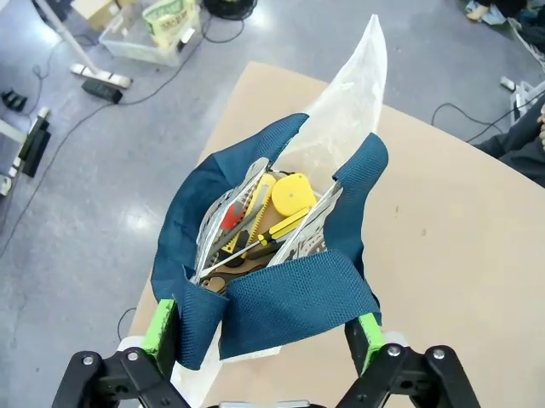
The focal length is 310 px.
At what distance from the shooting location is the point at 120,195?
1.353m

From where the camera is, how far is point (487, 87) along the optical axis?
1473 mm

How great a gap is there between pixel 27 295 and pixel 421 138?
191.3 cm

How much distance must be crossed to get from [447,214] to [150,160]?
131.7 centimetres

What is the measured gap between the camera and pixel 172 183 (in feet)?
4.451

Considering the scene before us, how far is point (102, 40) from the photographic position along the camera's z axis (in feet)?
4.560

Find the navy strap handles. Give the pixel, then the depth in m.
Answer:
(289, 297), 0.120 m

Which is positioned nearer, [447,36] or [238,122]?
[238,122]

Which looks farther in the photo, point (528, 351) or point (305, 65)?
point (305, 65)

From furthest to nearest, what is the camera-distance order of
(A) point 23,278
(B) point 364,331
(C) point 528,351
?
1. (A) point 23,278
2. (C) point 528,351
3. (B) point 364,331

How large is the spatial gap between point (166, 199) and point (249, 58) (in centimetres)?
85.3

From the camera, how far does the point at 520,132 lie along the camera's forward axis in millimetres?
824

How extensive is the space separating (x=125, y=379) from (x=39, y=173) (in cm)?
188.9

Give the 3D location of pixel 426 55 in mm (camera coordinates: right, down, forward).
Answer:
(873, -976, 1493)

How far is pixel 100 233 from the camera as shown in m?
1.323

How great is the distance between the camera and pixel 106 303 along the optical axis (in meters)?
1.271

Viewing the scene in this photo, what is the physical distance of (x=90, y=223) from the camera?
133.2cm

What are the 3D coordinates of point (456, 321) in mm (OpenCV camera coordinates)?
(296, 168, 433)
